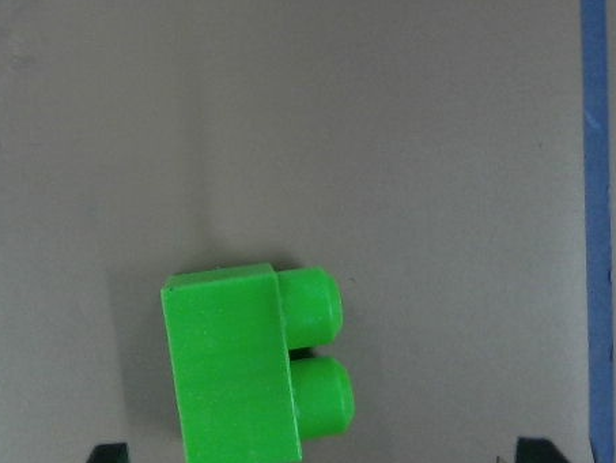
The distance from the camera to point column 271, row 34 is 228 mm.
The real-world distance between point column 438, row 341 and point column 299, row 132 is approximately 94 mm.
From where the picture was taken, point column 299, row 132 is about 231 mm away.
